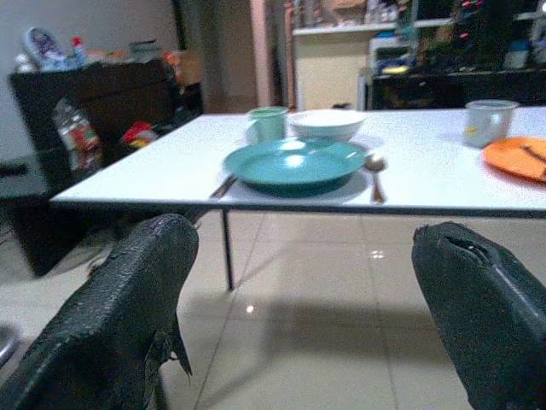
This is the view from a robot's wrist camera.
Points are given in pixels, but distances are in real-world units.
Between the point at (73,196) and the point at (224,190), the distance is 263 millimetres.
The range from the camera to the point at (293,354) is 1008 millimetres.
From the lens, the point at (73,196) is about 578 millimetres away.
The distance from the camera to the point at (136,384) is 66 millimetres.
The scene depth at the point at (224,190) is 534 millimetres.
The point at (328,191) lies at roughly 510 millimetres from the camera.
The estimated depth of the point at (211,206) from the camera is 502 millimetres.
